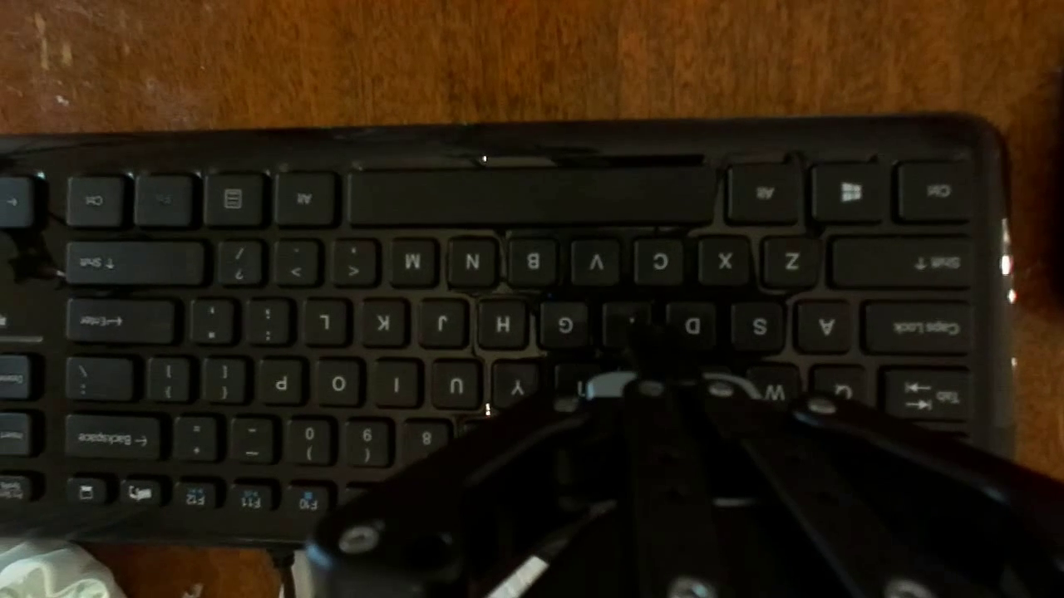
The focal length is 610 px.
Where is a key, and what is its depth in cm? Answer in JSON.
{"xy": [105, 437], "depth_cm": 19.9}
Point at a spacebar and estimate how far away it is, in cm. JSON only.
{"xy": [655, 193], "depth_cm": 18.1}
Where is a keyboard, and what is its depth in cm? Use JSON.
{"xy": [297, 296], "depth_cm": 19.6}
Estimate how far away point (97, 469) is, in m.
0.203
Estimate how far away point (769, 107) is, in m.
0.192
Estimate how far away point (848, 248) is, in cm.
17.6
